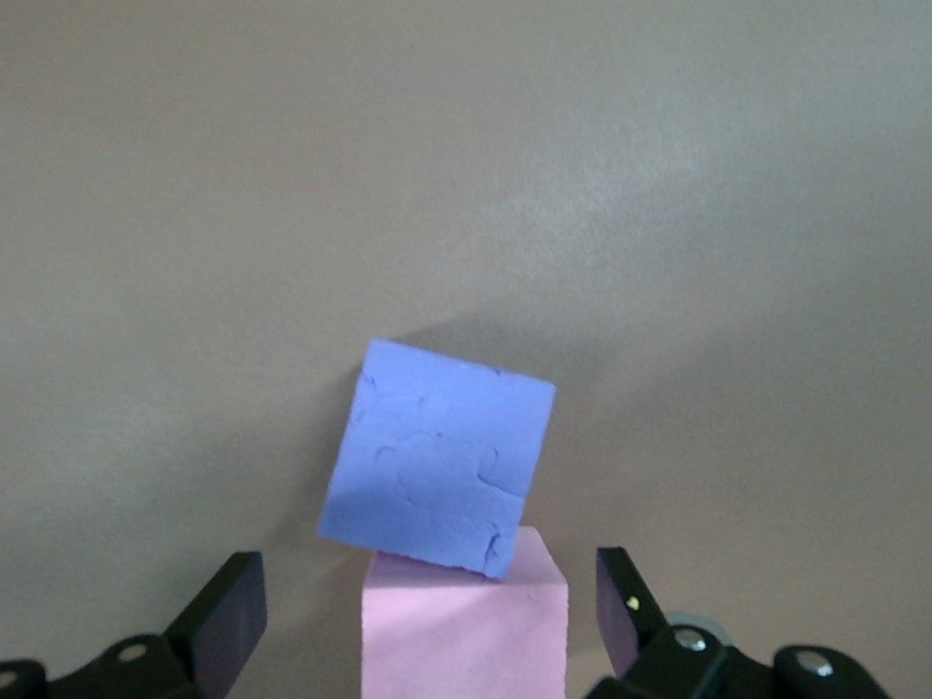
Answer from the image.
Based on the wrist camera, what up or down move of the end effector aligns it with the purple block at [444, 430]? 3.4 centimetres up in the tool frame.
find the forward offset of the pink block at [447, 634] from the fingertips along the gripper's axis 0.8 centimetres more.
Is the closest approach of the TCP's axis to the pink block at [447, 634] within 1.5 centimetres? Nope
Quick one: lateral offset from the jaws to the purple block at [444, 430]? From here, 0.3 centimetres right.
how far in front of the tool tip is the purple block at [444, 430], along the approach 1.4 centimetres in the pointing direction.
